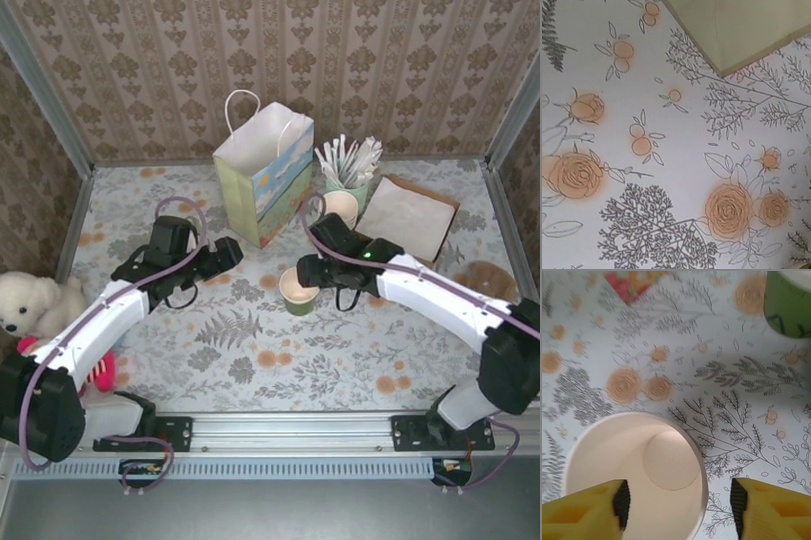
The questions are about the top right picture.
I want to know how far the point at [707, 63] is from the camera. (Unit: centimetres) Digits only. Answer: 27.1
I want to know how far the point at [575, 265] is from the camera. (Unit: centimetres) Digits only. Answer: 21.1
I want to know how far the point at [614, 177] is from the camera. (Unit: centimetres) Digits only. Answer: 22.9
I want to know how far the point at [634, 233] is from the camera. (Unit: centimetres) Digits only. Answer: 22.8
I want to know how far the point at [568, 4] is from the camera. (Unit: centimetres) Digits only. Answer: 23.4
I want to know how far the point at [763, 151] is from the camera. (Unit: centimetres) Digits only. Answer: 28.2
